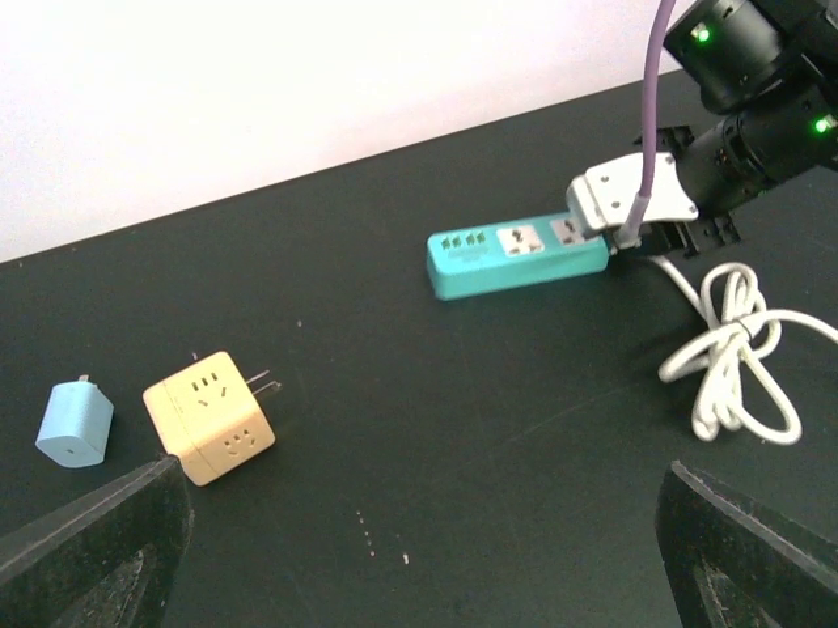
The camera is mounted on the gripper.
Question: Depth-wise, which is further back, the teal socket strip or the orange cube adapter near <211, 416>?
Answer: the teal socket strip

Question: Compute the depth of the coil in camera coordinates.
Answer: 358 mm

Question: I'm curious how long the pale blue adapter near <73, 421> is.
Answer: 57 mm

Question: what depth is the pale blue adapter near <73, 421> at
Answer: 325 mm

